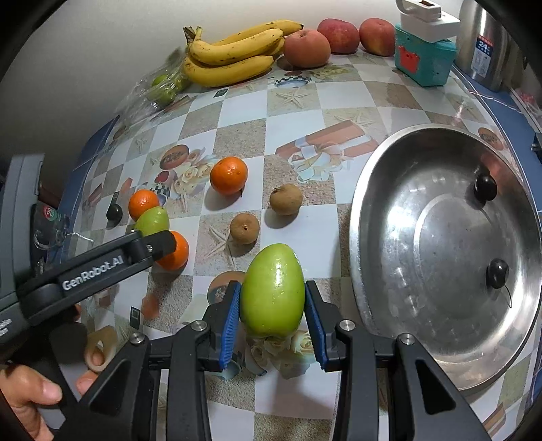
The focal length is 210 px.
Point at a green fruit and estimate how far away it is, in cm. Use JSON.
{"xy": [271, 300], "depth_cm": 9.7}
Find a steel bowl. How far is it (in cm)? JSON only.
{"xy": [428, 225], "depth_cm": 14.0}
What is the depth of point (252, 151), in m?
0.212
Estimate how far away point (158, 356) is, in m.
0.063
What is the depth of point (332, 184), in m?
0.175
